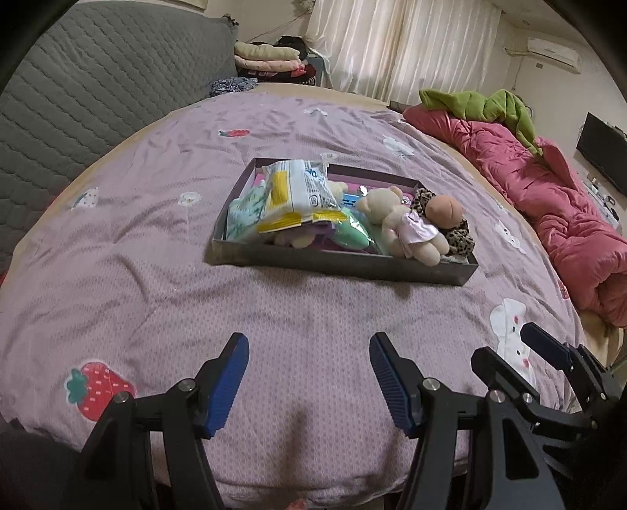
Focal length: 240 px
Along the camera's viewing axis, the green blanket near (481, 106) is 68cm out.
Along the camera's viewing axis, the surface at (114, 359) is 15cm out.
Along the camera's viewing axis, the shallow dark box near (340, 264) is 23cm out.
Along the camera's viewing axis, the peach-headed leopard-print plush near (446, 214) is 22cm out.
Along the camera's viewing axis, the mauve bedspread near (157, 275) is 20cm out.
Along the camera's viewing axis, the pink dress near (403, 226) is 23cm out.
